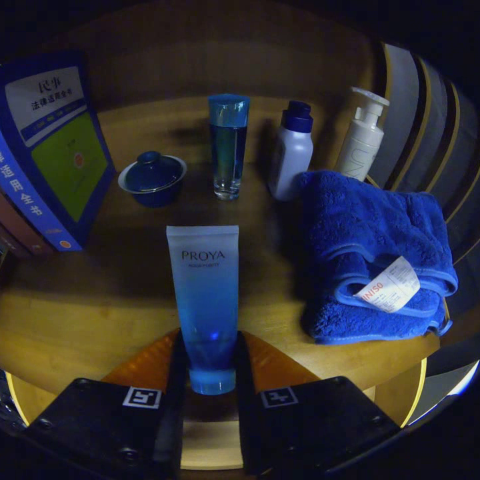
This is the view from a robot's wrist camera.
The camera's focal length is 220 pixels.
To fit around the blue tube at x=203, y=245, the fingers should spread 3.1 centimetres.
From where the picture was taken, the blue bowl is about 23.3 centimetres away.
